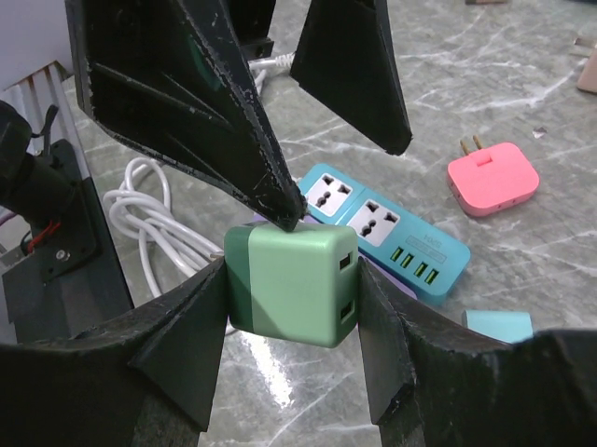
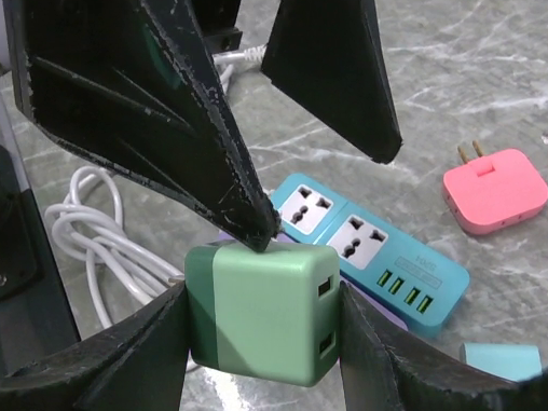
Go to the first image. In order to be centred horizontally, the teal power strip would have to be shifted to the left.
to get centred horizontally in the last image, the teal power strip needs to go left.
